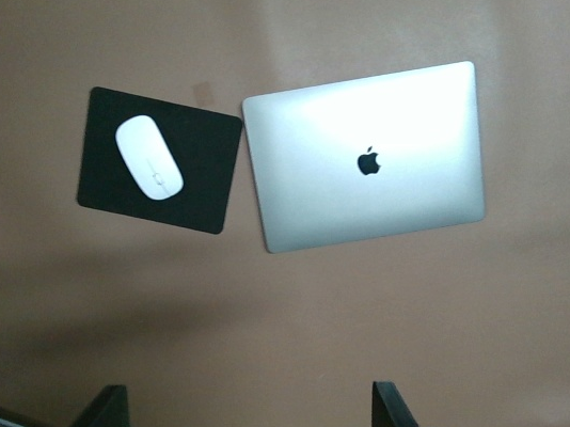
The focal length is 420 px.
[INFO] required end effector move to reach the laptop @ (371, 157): Right: 5 inches / up: 5 inches / forward: 16 inches.
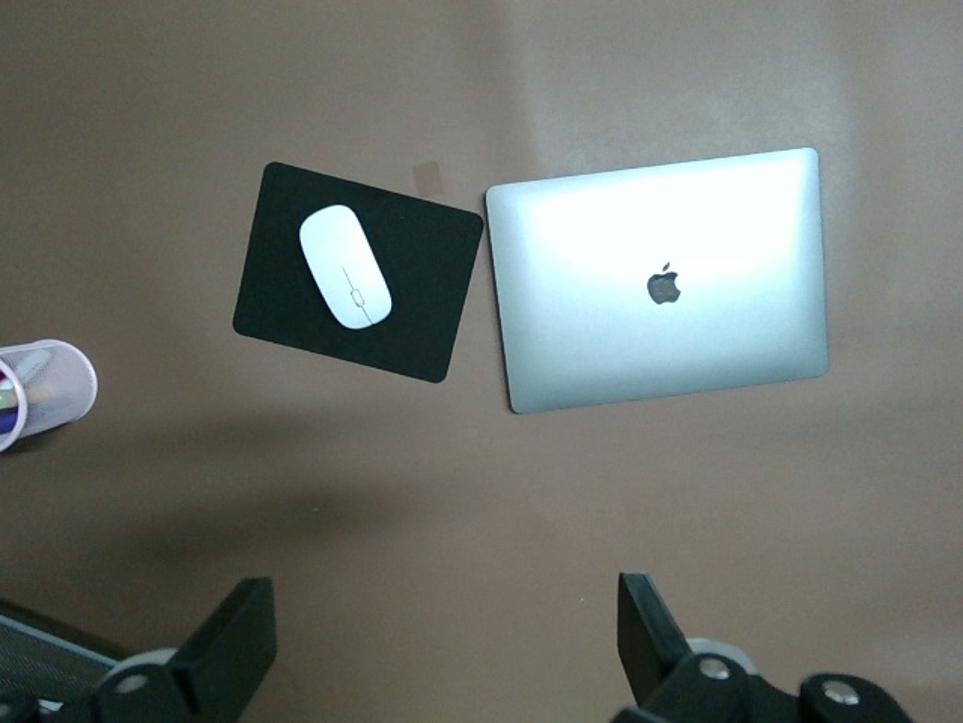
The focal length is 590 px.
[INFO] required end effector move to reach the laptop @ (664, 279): Right: 7 inches / up: 4 inches / forward: 15 inches.
